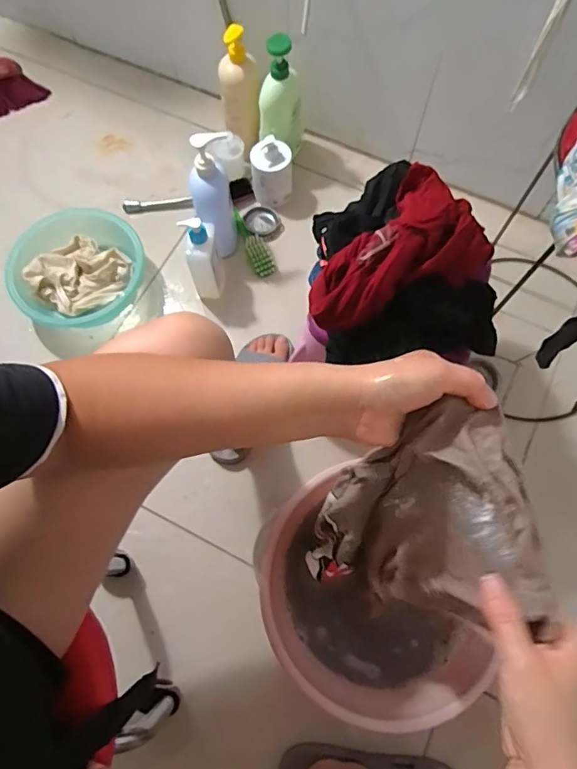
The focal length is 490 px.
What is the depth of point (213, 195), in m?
0.90
